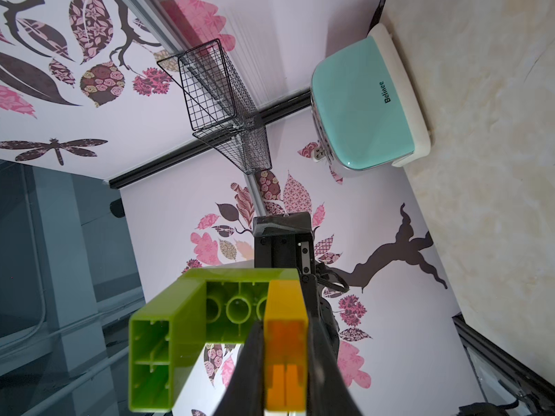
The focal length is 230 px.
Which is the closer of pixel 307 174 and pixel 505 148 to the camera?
pixel 505 148

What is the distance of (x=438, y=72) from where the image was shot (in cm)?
37.8

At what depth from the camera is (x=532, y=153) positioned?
27.3cm

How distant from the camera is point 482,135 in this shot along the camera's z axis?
1.102ft

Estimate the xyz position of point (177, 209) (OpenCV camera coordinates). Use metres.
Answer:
(-0.373, 0.004, 0.876)

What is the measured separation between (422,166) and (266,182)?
0.473 m

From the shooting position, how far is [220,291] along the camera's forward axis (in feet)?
0.403

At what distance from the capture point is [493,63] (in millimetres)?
280

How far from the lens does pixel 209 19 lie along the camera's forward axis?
422mm

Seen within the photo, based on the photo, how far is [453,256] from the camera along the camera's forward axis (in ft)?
1.783

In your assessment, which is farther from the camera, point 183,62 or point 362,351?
point 362,351

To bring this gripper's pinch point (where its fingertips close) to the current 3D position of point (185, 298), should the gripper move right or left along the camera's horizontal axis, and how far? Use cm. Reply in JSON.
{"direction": "left", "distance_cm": 4.0}

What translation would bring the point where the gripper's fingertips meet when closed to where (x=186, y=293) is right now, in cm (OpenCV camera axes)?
(-4.2, -1.3, 0.7)

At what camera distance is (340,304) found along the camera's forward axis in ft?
2.477

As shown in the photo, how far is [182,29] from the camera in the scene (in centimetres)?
42.0

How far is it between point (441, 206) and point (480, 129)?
0.222m

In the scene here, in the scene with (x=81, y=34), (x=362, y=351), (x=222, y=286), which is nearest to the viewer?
(x=222, y=286)

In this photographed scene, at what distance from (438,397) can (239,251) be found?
73.2 cm

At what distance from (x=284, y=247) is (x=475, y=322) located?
56.8 centimetres

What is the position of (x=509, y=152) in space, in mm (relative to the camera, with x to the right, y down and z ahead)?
(311, -70, 303)

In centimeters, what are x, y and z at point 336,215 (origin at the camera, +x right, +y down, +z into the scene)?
(19.5, 2.1, 76.5)

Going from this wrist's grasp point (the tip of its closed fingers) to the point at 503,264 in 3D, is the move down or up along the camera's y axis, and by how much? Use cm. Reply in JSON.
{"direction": "down", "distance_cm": 4.1}

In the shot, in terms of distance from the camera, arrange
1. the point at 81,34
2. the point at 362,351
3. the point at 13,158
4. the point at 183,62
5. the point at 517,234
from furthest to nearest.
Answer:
1. the point at 362,351
2. the point at 13,158
3. the point at 183,62
4. the point at 81,34
5. the point at 517,234

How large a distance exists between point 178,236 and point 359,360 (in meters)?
0.727

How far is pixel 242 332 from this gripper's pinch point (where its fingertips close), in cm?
3.1

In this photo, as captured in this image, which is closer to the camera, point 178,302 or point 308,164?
point 178,302

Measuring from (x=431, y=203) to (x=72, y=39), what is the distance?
0.756 meters
